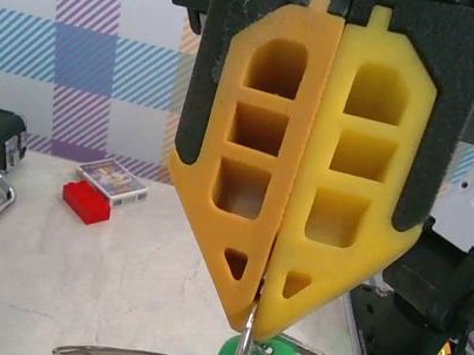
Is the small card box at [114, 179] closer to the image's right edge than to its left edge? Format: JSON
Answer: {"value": "no"}
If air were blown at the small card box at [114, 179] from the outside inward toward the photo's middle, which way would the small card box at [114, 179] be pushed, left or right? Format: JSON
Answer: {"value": "right"}
